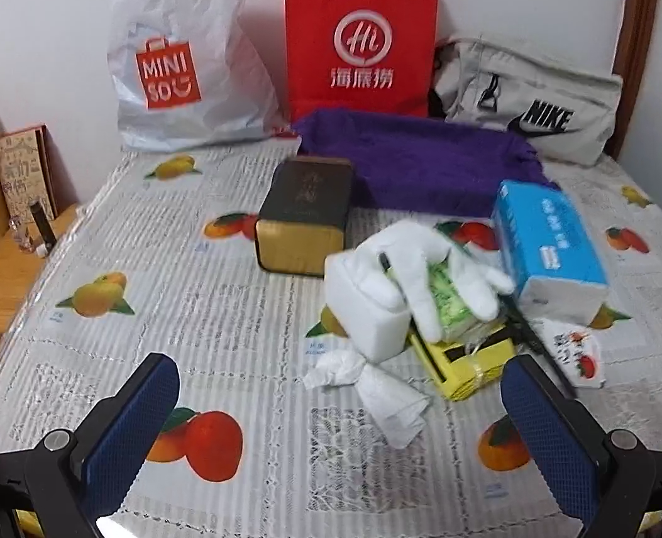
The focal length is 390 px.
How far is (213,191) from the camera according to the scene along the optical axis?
0.46m

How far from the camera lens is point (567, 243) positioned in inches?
12.24

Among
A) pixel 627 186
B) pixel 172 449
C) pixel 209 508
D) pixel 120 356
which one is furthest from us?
pixel 627 186

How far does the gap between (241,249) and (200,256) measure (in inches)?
1.69

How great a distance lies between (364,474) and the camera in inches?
8.96

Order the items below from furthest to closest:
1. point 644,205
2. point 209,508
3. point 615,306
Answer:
1. point 644,205
2. point 615,306
3. point 209,508

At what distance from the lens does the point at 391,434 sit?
244 mm

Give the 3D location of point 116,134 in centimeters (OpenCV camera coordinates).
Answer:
(-44.5, -27.1, 67.5)

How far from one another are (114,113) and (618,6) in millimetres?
1105

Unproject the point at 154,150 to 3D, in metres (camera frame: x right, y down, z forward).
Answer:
(-0.276, -0.181, 0.538)

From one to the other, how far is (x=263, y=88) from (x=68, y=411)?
493 mm

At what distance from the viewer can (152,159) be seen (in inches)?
20.70

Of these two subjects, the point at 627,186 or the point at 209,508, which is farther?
the point at 627,186

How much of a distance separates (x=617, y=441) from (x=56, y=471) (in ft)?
0.39

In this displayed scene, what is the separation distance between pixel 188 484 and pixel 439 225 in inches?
14.02

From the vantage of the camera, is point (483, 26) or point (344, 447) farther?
point (483, 26)

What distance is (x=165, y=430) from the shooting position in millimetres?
243

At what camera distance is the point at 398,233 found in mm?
284

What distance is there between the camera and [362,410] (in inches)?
10.33

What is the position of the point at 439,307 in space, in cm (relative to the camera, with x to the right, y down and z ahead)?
(7.9, 2.8, 27.2)

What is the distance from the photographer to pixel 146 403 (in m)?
0.09

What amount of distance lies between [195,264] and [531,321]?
0.33 metres

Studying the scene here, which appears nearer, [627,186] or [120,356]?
[120,356]
